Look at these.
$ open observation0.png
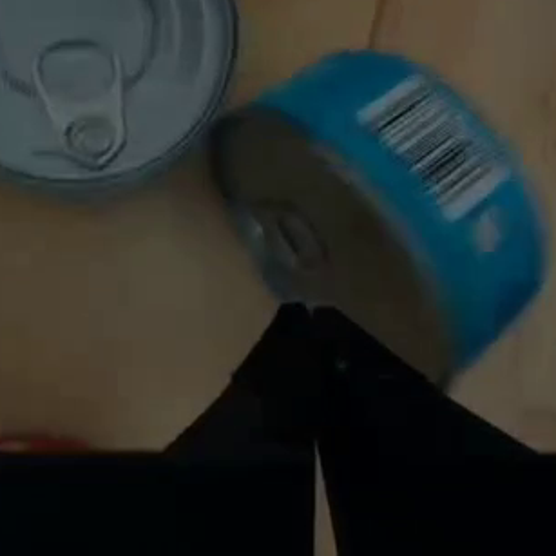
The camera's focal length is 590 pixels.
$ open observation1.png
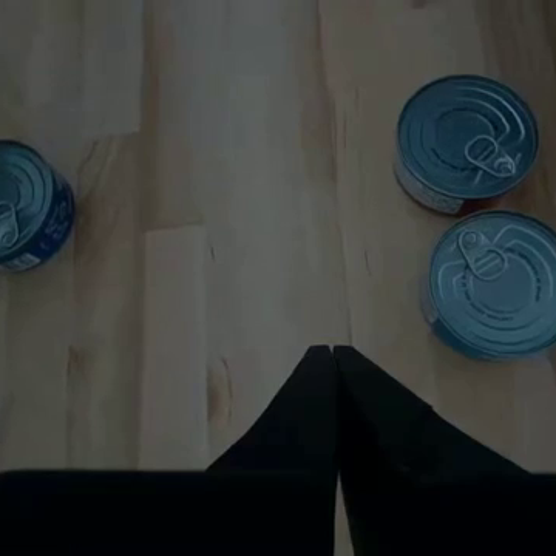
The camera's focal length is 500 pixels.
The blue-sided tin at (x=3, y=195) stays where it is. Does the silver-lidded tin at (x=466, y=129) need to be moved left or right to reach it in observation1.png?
Left.

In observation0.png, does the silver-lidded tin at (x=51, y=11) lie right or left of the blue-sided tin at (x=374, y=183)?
Left.

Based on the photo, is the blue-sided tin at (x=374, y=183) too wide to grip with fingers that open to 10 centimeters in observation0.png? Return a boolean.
False

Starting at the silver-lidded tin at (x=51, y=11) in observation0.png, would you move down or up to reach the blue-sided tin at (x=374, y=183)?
Down.

